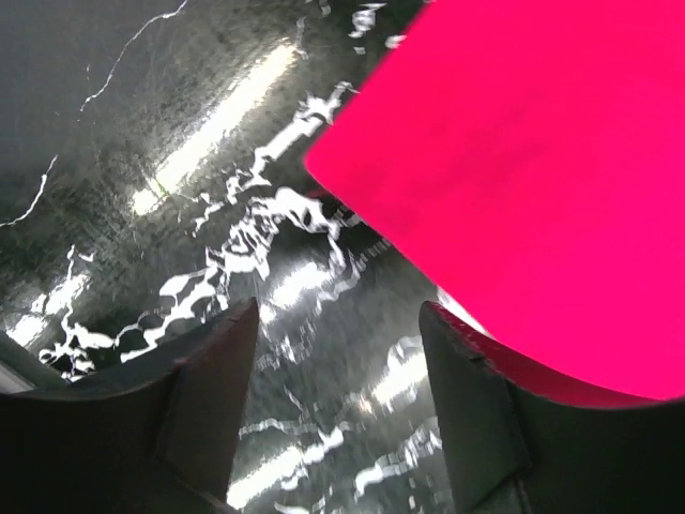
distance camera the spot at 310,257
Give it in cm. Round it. Depth: 18 centimetres.
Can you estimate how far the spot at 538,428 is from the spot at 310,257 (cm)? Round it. 13 centimetres
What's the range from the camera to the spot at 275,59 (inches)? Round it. It's roughly 6 inches from the lens.
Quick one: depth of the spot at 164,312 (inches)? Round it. Somewhere near 8 inches.
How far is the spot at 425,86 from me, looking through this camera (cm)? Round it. The spot at 425,86 sits about 16 centimetres away.
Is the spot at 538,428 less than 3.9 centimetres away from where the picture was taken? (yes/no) no
